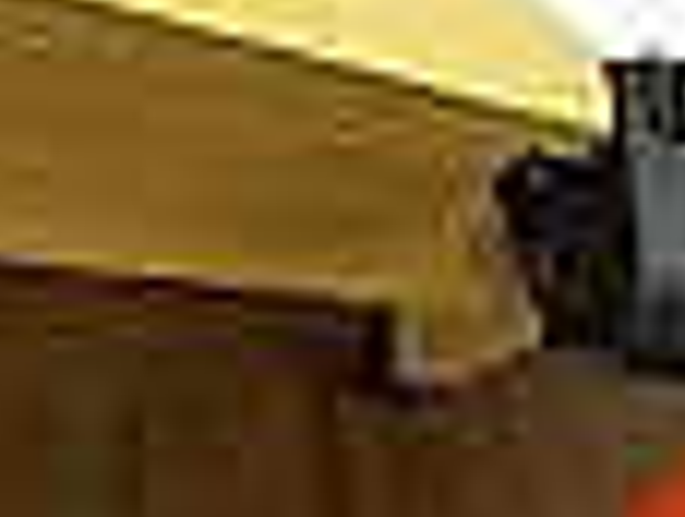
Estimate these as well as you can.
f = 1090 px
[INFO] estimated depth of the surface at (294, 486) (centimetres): 101.7
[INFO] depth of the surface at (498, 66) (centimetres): 30.6
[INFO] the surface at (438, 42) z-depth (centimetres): 29.3
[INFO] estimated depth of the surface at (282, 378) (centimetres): 104.8
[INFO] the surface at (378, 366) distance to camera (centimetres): 120.9
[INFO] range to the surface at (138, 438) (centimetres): 95.8
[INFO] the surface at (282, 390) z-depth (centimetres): 104.4
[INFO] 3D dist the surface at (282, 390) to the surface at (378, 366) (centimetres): 19.1
